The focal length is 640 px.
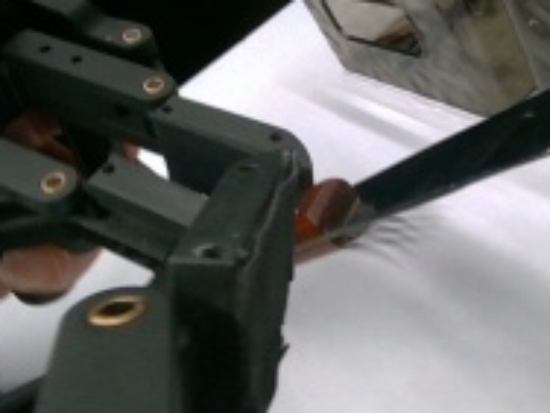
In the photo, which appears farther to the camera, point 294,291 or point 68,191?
point 294,291

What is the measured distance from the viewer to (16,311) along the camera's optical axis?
0.41 metres

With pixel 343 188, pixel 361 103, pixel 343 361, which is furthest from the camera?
pixel 361 103

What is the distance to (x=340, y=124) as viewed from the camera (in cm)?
35.7

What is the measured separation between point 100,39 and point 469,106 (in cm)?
18.5

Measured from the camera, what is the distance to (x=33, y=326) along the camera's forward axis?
0.39m

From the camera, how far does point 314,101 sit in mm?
393

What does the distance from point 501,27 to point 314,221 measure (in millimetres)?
166

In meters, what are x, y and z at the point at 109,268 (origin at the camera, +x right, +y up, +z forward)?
(-0.091, -0.034, 0.381)

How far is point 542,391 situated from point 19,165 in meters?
0.15

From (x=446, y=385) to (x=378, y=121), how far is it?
0.17 meters

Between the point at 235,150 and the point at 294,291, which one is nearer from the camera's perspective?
the point at 235,150

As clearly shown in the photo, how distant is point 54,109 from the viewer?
0.18m

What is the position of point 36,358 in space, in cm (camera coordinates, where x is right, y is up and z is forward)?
(-12.2, -7.8, 36.1)

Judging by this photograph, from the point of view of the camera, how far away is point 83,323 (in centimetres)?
7.4

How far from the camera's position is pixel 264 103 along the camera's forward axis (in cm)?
42.9

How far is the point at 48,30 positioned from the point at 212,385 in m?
0.13

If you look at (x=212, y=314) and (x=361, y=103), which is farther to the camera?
(x=361, y=103)

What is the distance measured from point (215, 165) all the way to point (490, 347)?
11.5 centimetres

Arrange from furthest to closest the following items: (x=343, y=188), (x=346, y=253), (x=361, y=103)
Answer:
(x=361, y=103) → (x=346, y=253) → (x=343, y=188)

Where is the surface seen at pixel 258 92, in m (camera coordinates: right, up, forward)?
(-0.010, 0.080, 0.447)

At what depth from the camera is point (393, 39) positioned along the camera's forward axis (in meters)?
0.31

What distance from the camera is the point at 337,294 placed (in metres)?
0.27
